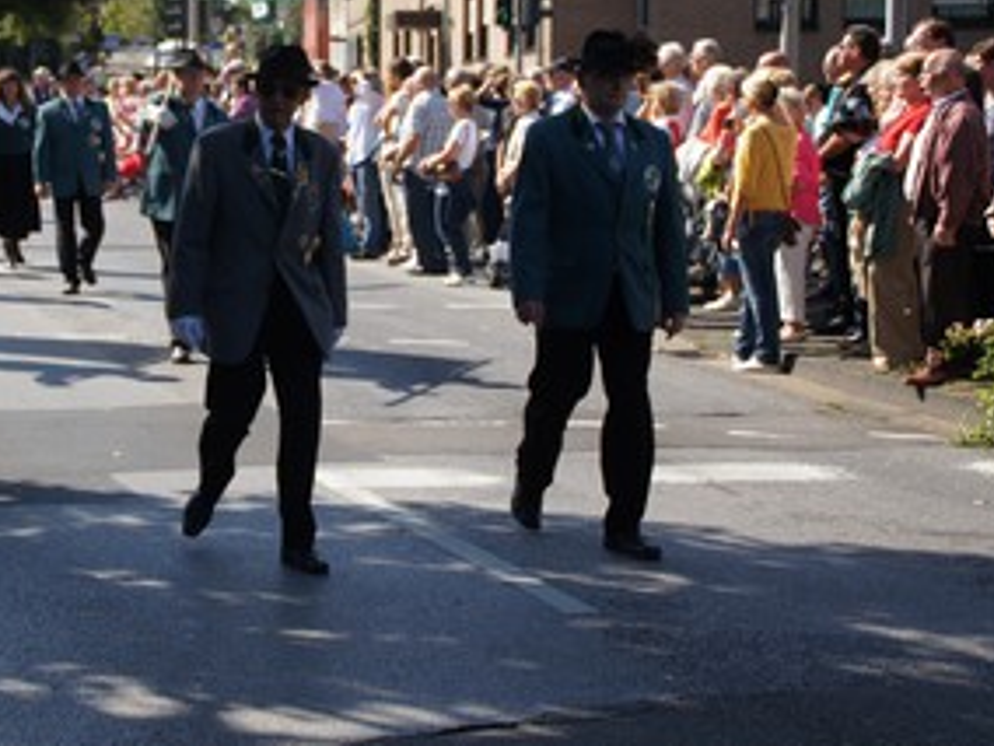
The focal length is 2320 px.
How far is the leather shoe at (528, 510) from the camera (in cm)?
830.0
